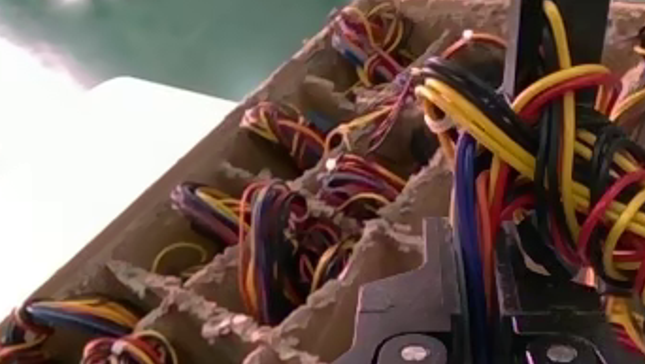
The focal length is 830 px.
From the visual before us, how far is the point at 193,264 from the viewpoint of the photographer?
21.19 inches

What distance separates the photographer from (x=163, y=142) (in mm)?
1176

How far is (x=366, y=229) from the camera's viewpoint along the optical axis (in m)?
0.459

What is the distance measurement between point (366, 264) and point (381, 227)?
0.023 metres

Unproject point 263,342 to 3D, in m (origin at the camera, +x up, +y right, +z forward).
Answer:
(-0.082, -0.030, 0.422)

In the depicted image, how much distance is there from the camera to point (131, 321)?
48.5cm

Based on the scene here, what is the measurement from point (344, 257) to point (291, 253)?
0.107ft

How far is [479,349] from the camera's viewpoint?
0.136 m

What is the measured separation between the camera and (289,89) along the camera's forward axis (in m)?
0.606

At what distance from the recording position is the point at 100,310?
484 millimetres

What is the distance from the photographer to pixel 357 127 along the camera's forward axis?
533mm

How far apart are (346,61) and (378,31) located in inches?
1.32

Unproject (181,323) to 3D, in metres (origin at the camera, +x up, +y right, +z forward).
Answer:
(-0.081, -0.079, 0.477)

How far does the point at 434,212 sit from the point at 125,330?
18.8cm

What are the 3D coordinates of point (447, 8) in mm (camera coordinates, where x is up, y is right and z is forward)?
(124, 92, 596)

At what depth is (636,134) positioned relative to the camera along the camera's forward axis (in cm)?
41.3
